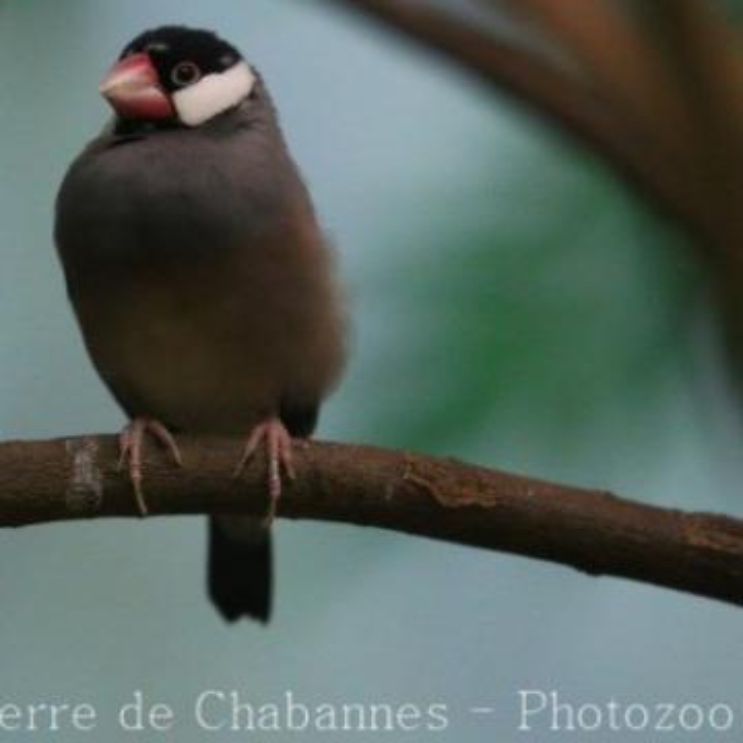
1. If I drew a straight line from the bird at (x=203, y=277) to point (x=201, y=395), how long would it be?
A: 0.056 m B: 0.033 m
B
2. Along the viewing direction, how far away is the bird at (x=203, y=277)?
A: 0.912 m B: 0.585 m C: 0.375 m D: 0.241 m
B
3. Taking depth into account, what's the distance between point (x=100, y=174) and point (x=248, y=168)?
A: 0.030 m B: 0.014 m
A
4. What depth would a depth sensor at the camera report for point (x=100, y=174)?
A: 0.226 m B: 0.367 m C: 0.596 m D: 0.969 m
C
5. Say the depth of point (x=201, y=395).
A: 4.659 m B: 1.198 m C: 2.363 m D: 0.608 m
D
